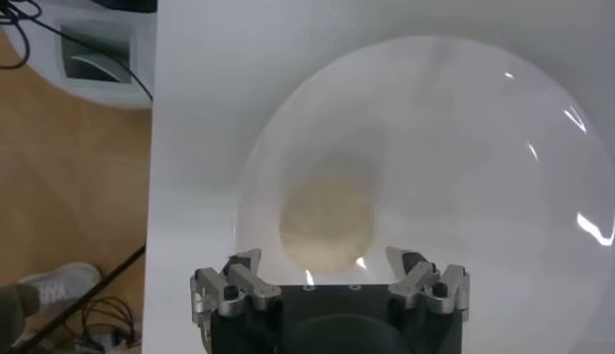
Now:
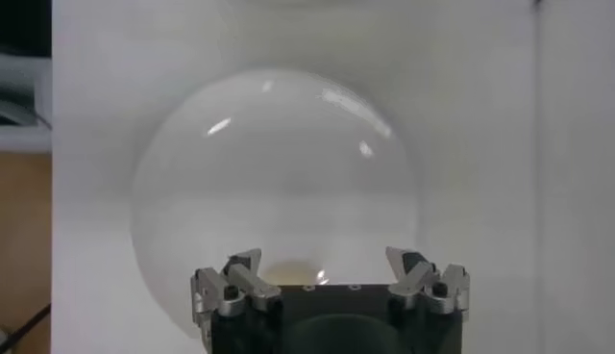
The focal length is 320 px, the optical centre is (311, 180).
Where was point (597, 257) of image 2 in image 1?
out of view
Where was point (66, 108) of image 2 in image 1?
[171, 70]
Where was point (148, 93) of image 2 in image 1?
[266, 57]
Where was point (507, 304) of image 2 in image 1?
out of view
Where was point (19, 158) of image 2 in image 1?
[114, 112]
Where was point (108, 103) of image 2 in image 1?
[217, 67]
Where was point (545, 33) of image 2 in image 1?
out of view
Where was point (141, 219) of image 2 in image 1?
[248, 217]
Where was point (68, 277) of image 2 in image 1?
[163, 270]
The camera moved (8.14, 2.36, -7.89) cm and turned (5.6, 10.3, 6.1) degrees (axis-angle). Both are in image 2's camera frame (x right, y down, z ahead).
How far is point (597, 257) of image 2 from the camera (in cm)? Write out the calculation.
In image 1: out of view, so can't triangulate
Estimated depth ≈ 33.4 cm
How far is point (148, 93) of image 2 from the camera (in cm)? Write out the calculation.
In image 1: (266, 57)
Lens distortion: small
Without the rotation = (266, 57) rotated by (-5.6, -10.3, -6.1) degrees = (196, 96)
Shift in x = 196 - 148 = 48 px
Pixels from centre = 196 - 311 = -115 px
Depth = (focal length × move right - pixels from centre × move ahead) / shift = (320 × 8.14 - (-115) × (-7.89)) / 48 = (2604.8 - 907.35) / 48 = 1697.45 / 48 = 35.4 cm
